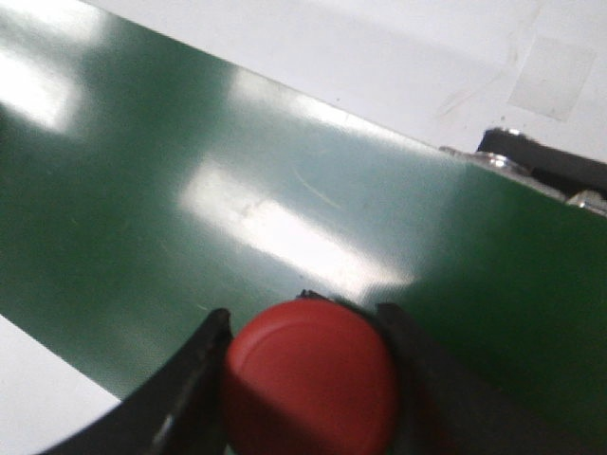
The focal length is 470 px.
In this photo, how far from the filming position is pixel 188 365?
86mm

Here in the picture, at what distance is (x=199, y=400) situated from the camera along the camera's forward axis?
0.080m

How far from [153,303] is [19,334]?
0.152 metres

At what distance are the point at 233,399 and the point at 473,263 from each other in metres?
0.113

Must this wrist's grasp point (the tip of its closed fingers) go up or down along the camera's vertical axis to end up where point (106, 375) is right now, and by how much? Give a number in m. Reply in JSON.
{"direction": "down", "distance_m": 0.035}

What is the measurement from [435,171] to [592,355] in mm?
82

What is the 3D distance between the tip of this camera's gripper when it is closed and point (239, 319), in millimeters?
78

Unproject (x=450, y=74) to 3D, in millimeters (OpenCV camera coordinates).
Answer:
(83, -79, 259)

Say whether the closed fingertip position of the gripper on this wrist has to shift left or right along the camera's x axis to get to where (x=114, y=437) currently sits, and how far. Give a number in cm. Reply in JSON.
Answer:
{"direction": "left", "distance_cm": 2.9}

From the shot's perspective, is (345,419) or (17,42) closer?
(345,419)

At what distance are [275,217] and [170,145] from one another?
0.195 ft

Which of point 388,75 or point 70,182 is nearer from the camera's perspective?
point 70,182

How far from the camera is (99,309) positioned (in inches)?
8.00

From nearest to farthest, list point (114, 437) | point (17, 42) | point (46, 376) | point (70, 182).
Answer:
1. point (114, 437)
2. point (70, 182)
3. point (17, 42)
4. point (46, 376)

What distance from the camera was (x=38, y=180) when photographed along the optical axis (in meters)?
0.221

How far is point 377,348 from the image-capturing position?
0.310ft

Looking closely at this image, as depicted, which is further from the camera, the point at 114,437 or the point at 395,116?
the point at 395,116

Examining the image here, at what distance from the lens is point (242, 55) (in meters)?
0.292

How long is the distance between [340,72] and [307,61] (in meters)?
0.022

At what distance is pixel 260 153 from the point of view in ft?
0.649

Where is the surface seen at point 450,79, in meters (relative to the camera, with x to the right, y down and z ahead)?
(0.083, -0.076, 0.259)

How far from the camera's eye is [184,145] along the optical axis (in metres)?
0.206

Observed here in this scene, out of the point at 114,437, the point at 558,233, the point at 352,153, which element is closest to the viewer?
the point at 114,437

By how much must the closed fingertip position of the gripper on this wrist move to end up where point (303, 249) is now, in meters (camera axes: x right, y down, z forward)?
(-0.002, -0.019, 0.070)

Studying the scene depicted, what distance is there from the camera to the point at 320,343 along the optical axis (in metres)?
0.093

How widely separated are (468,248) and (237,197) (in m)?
0.094

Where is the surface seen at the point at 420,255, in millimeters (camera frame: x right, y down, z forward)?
(45, 15, 176)
